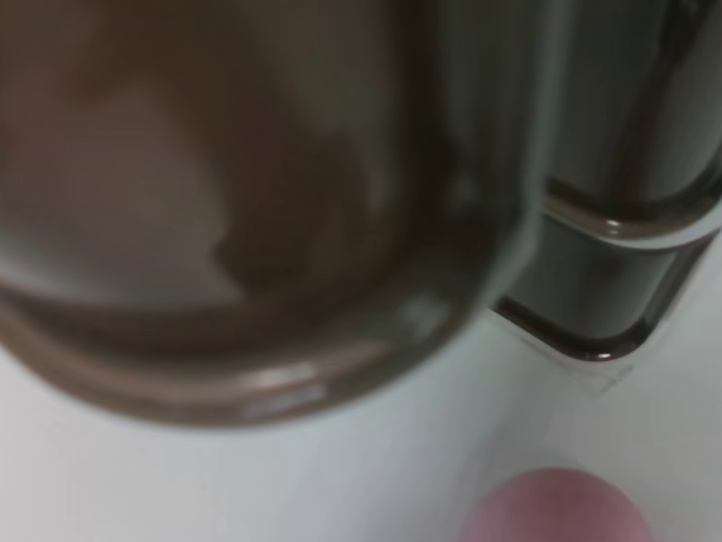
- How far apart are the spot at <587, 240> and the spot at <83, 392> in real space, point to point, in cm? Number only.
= 17.2
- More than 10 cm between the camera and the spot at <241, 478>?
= yes
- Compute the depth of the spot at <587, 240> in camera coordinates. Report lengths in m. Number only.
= 0.155
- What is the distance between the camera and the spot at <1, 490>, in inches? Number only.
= 9.9
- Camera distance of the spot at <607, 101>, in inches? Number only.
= 4.4
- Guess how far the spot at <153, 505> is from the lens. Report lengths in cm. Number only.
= 24.5
